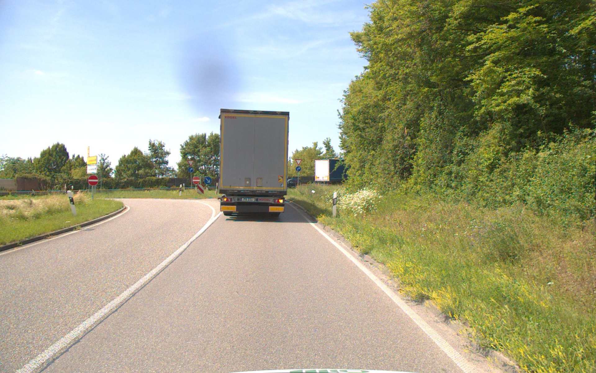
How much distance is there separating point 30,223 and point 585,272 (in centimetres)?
1572

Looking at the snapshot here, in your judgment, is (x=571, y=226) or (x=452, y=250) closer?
(x=571, y=226)

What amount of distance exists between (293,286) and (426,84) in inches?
533

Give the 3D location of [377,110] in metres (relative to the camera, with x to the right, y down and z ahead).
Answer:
(4.53, -4.21, 30.28)

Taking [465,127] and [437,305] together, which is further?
[465,127]

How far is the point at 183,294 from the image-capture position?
6.71m

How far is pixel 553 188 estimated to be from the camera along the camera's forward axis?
1032cm

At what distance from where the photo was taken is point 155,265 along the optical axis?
9.03m

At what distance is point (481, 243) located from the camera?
9284 millimetres

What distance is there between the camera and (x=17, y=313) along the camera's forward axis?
590cm

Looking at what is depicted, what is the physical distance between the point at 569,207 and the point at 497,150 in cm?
418

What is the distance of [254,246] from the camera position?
38.6ft

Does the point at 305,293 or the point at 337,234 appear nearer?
the point at 305,293

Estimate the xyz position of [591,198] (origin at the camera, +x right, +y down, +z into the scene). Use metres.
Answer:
(5.12, 0.26, 8.89)

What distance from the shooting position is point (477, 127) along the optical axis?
16637 millimetres

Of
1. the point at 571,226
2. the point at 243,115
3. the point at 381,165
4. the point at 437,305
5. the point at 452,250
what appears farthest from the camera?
the point at 381,165

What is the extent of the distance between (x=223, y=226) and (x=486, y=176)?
8448 mm

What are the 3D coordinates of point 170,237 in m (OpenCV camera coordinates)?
(-3.53, 1.39, 13.41)

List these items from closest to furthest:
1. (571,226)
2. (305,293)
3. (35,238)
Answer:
(305,293), (571,226), (35,238)

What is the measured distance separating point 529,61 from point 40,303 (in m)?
13.5

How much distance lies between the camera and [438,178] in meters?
17.9

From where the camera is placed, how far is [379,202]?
22145mm

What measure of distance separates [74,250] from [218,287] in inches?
213
